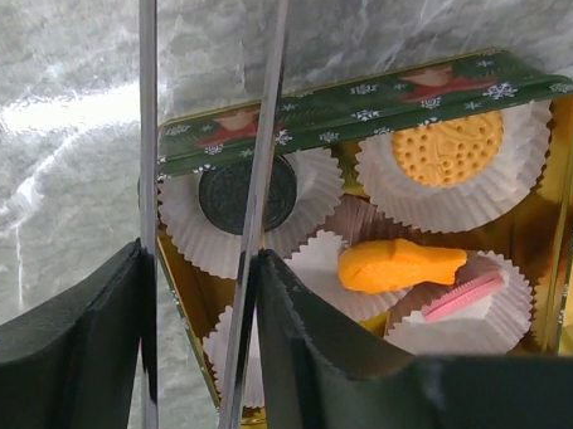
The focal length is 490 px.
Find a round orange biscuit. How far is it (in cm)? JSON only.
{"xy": [441, 154], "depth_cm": 21.9}
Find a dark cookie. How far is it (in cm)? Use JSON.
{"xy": [222, 188], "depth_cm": 22.6}
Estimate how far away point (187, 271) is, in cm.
23.2
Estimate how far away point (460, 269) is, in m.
0.24
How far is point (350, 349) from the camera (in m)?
0.08
